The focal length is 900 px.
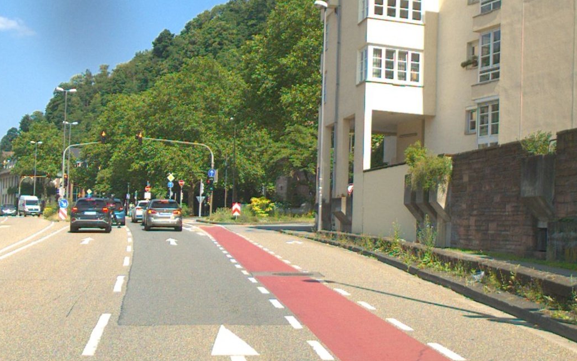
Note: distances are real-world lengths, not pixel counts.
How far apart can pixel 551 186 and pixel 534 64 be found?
11865 mm

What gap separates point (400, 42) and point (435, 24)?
6.83 ft

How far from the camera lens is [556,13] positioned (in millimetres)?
32626

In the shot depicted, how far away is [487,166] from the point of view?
27197 millimetres

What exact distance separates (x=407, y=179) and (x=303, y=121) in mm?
45105

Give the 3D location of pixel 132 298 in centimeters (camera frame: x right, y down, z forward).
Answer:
(-235, 170, 1346)

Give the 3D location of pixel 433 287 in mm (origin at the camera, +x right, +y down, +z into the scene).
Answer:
(2668, 1872, 16619)

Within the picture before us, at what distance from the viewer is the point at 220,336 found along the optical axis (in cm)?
989

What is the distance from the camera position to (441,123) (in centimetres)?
4099

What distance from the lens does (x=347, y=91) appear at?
4297cm

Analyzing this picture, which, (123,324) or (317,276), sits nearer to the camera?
(123,324)

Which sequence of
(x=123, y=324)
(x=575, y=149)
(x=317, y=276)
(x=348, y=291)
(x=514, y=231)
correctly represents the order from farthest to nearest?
(x=514, y=231) > (x=575, y=149) > (x=317, y=276) > (x=348, y=291) > (x=123, y=324)

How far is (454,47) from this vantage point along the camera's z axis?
40.4 meters

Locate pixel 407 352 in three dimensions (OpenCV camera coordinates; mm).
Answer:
(1185, 1640, 9030)

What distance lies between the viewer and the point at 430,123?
41661 millimetres

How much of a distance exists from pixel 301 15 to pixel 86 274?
201 ft

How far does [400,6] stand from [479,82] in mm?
5922

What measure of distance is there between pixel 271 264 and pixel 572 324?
12.0 metres

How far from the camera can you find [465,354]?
908cm

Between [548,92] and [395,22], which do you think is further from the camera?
[395,22]

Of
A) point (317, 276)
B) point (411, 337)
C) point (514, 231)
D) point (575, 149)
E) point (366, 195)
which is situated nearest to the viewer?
point (411, 337)

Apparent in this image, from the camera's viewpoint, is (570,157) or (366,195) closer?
(570,157)

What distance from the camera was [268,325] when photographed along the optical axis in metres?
10.9
